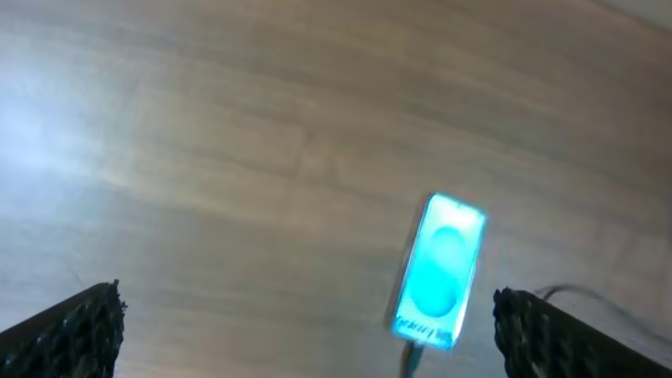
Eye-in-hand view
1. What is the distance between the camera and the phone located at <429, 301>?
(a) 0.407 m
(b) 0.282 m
(a)
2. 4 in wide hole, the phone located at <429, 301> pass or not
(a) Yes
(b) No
(a)
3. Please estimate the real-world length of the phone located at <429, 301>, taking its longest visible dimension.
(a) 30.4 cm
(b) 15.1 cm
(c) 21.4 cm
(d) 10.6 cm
(b)
